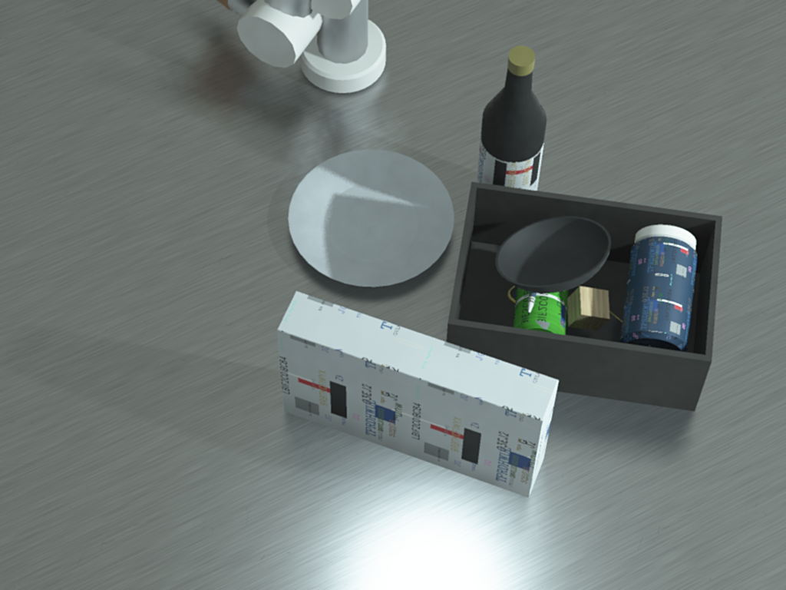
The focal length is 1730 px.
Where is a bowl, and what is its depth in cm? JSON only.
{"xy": [553, 254], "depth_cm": 205.7}
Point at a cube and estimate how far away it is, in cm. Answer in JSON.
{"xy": [588, 308], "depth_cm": 202.2}
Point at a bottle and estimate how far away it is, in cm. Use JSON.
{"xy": [513, 128], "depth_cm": 200.9}
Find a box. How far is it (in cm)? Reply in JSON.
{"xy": [414, 393], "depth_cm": 188.3}
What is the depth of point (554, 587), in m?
1.932
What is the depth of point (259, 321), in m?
2.108
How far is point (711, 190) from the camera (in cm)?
221.7
